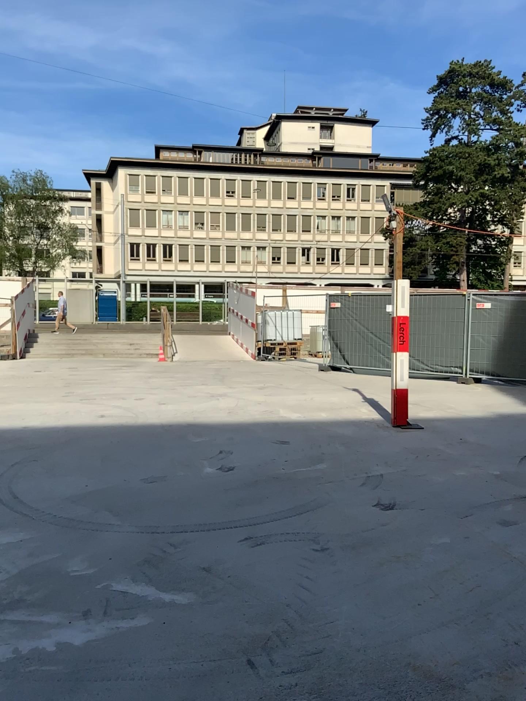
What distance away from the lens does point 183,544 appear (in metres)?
3.89

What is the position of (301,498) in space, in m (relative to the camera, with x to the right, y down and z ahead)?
(0.32, 1.28, 4.77)

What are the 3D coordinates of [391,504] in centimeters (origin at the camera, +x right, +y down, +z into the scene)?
(104, 130, 468)

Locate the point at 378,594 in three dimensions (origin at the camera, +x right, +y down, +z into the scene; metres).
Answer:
(0.65, 1.40, 3.24)

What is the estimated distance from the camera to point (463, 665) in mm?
2607

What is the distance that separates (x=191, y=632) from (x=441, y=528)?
83.4 inches

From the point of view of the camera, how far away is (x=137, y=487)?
488cm

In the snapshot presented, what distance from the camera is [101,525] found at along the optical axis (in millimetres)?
4168

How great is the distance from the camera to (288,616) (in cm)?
302

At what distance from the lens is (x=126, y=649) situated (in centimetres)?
270

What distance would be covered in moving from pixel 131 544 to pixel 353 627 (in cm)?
164

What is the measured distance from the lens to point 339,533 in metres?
4.11

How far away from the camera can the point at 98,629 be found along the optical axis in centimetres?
286

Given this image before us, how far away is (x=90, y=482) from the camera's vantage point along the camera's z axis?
195 inches
